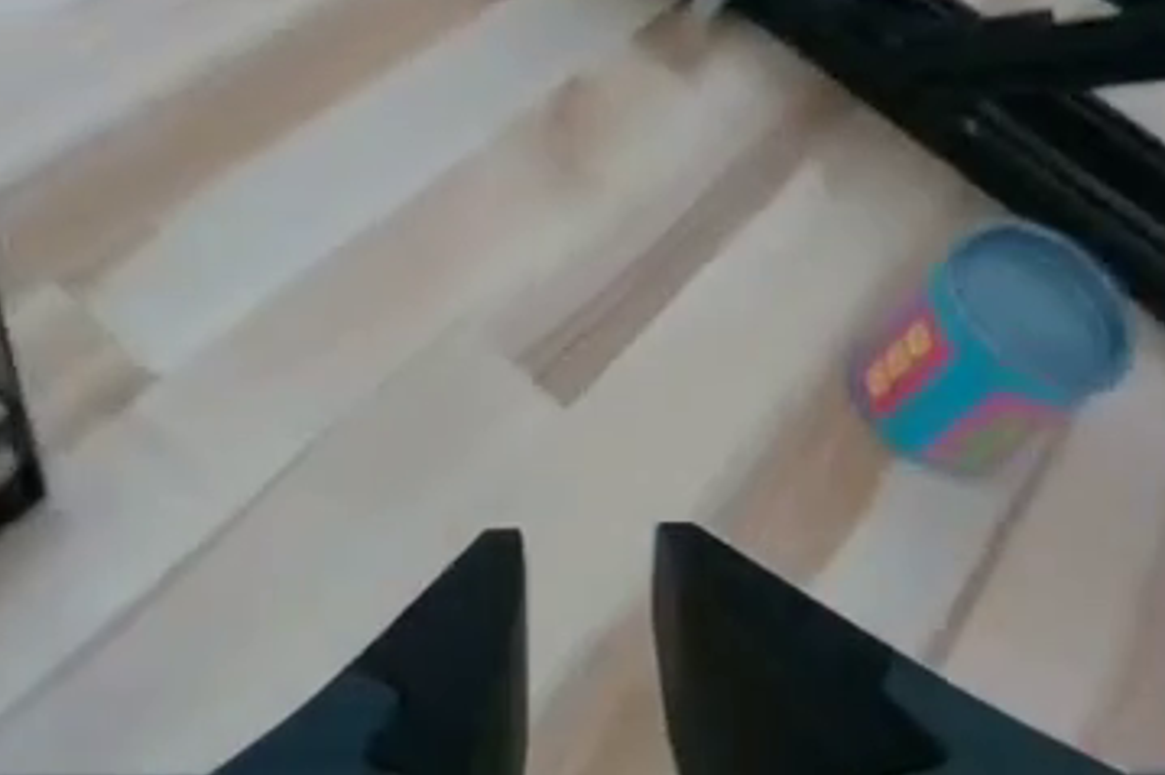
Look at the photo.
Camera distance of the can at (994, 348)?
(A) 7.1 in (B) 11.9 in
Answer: (B)
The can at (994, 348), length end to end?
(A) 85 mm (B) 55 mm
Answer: (A)
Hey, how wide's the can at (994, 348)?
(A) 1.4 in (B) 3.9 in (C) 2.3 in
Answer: (C)
